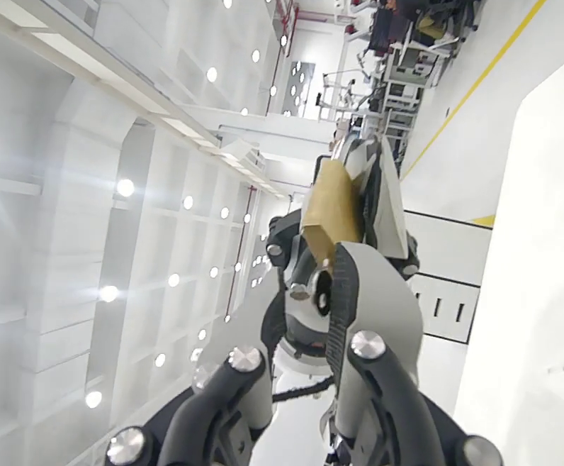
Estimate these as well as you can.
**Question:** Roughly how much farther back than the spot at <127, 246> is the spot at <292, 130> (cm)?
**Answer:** I'd say 98 cm.

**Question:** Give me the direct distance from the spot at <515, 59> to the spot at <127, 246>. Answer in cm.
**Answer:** Looks like 445 cm.

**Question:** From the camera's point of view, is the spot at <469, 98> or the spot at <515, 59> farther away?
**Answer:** The spot at <469, 98> is deeper.

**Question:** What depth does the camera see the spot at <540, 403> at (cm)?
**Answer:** The camera is 31 cm from the spot at <540, 403>.

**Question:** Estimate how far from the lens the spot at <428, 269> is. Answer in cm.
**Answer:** Close to 200 cm.

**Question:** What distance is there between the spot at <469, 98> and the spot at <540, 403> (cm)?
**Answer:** approx 388 cm

